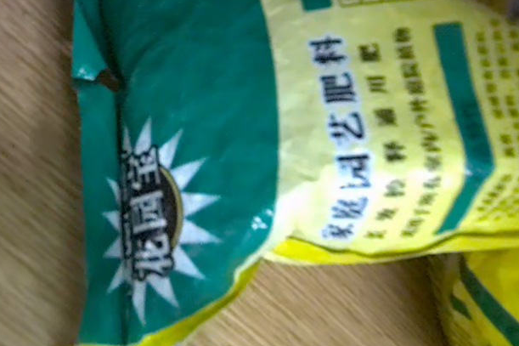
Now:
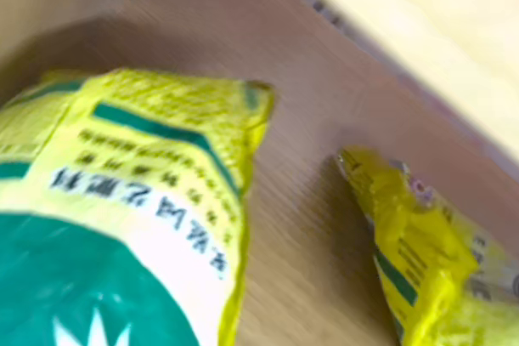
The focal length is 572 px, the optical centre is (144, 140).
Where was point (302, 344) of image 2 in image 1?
out of view
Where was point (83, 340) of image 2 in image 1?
moved
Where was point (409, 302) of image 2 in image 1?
out of view
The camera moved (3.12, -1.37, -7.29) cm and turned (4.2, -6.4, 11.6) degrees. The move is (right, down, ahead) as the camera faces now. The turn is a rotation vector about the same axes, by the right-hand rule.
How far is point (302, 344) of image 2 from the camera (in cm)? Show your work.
In image 1: out of view, so can't triangulate
Depth by eye ≈ 22.6 cm
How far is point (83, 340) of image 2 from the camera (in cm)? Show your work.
In image 1: it moved, so can't triangulate
Depth by eye ≈ 8.9 cm
